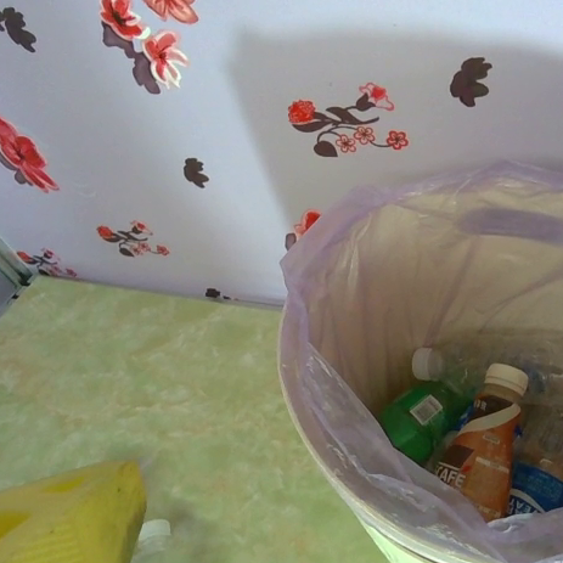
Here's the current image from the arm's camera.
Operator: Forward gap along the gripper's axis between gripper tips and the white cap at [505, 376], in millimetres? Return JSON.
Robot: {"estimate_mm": 243}
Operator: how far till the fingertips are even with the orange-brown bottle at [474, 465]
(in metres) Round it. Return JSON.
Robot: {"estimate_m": 0.19}
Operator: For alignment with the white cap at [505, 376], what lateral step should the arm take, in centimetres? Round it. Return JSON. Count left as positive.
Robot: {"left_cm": -12}
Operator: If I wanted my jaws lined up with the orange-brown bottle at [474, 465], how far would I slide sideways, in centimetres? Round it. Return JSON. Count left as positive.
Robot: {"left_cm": -9}
